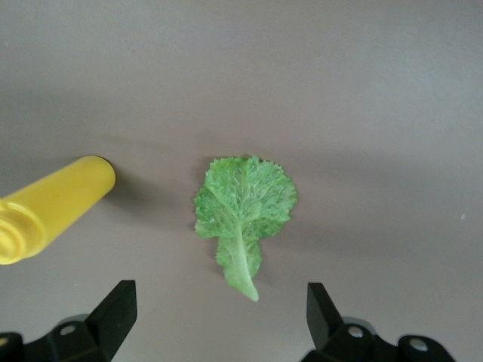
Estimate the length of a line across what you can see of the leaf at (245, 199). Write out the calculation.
Physical span ≈ 13.6 cm
Opposite edges: (220, 264), (261, 160)
Span in the image = sqrt((261 - 220)^2 + (264 - 160)^2) = 112 px
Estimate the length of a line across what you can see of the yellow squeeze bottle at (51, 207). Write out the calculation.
Physical span ≈ 4.8 cm
Opposite edges: (38, 180), (63, 230)
Span in the image = sqrt((63 - 38)^2 + (230 - 180)^2) = 56 px
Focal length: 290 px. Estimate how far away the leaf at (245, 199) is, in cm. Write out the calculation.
Distance = focal length * physical span / span in the image = 290 * 13.6 / 112 = 35.2 cm
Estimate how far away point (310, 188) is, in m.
0.348
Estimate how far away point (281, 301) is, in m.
0.404
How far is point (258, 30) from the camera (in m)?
0.292
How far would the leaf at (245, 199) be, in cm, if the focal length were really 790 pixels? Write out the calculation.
Distance = focal length * physical span / span in the image = 790 * 13.6 / 112 = 95.9 cm
